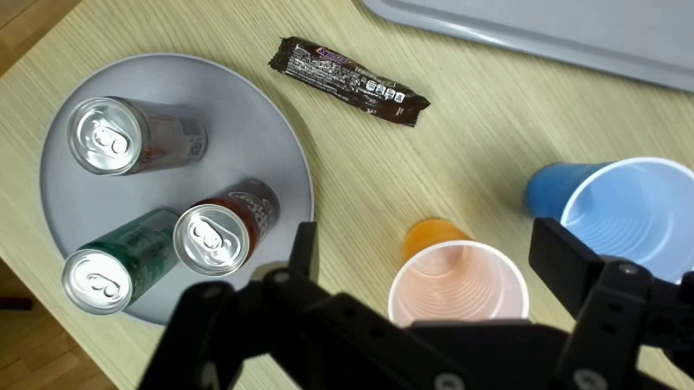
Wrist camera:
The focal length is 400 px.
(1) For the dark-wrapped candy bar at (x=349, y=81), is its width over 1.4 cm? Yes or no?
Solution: yes
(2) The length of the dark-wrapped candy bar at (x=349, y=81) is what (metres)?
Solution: I'd guess 0.131 m.
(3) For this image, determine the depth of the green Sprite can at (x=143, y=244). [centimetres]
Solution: I'd say 31.2 cm.
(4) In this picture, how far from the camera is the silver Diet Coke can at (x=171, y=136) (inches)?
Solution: Close to 12.0 in.
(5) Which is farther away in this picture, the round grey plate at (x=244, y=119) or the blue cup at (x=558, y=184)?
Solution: The round grey plate is further.
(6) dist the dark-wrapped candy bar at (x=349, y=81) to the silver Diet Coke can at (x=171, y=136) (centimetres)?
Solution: It comes to 14.7 cm.
